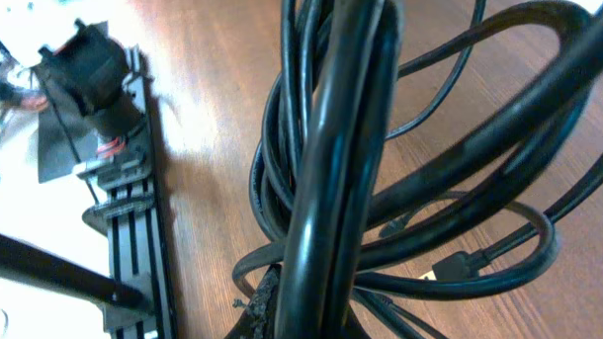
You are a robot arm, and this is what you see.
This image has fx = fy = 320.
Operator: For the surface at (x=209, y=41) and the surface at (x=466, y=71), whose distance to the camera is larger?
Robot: The surface at (x=209, y=41) sits farther back.
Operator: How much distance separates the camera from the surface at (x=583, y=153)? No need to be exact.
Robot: About 42 centimeters from the camera.
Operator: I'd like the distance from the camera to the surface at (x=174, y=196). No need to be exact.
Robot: The depth is 43 centimeters.
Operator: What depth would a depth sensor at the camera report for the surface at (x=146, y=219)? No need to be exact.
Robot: I'd say 39 centimeters.
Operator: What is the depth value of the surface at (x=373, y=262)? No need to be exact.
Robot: Roughly 8 centimeters.
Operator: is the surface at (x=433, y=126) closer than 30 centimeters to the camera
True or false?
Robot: False
